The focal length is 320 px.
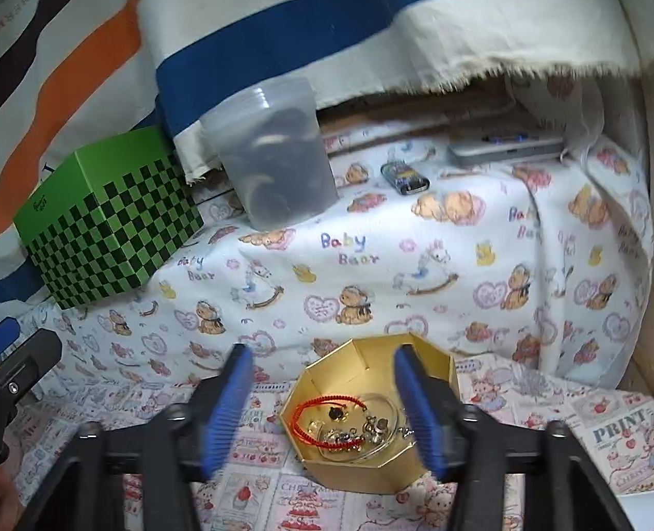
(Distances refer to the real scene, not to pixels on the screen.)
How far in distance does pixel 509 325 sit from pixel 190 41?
349mm

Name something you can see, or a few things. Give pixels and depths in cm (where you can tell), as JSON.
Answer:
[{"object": "lighter", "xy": [404, 177], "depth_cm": 22.0}, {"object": "red cord bracelet", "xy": [319, 416]}, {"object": "gold octagonal box", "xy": [433, 370]}]

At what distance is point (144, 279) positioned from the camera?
0.795 ft

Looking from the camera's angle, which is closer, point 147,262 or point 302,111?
point 302,111

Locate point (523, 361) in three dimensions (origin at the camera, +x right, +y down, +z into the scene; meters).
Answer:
(0.181, 0.089, 0.243)

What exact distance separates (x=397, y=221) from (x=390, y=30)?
0.140 meters

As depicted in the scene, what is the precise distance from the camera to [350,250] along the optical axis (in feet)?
0.692

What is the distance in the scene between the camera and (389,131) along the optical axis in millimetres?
280

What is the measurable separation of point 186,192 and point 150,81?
14.9cm

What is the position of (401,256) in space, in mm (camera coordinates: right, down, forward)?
(49, -6, 206)

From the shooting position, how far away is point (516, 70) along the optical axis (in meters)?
0.119

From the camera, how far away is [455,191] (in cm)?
19.1

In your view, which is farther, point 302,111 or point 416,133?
point 416,133

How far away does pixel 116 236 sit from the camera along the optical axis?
0.218m

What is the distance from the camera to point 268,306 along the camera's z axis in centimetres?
25.4

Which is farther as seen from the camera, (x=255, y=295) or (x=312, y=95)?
(x=255, y=295)

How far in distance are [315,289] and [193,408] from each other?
0.550ft

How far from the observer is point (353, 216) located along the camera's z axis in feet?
0.693
